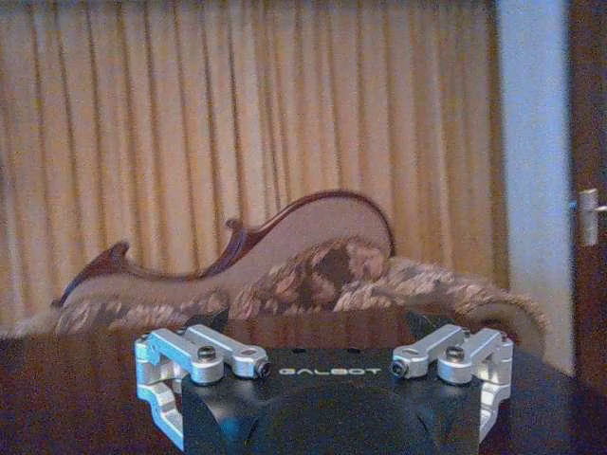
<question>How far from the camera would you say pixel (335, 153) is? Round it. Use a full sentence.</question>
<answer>From the lens, pixel (335, 153) is about 242 cm away.</answer>
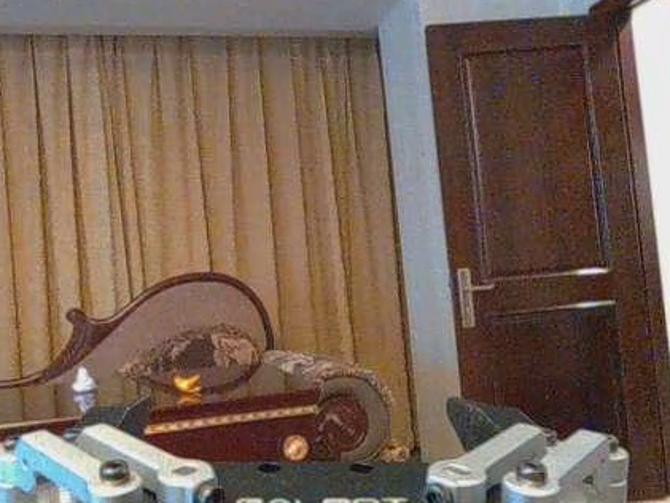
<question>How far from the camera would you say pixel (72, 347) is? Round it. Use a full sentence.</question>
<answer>From the lens, pixel (72, 347) is about 244 cm away.</answer>
